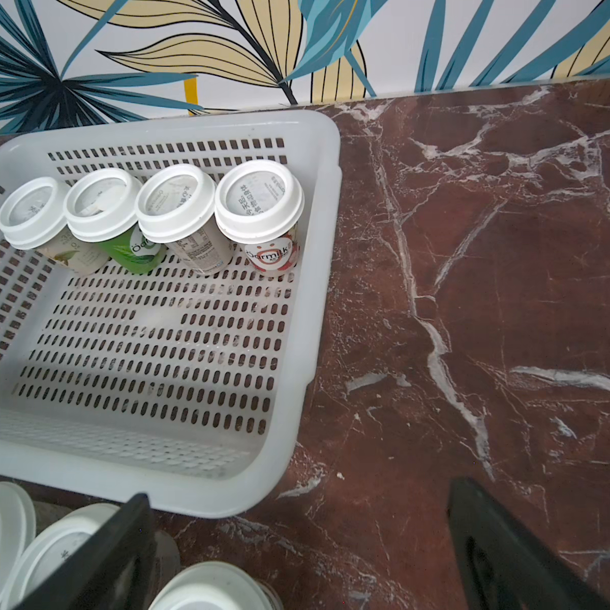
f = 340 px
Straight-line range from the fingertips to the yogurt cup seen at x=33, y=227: 337 mm.
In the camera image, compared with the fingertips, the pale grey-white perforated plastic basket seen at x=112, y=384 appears higher.
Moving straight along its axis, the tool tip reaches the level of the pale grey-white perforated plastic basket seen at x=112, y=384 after 180 mm.
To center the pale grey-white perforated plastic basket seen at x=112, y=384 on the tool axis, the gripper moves 172 mm to the left and 113 mm down.
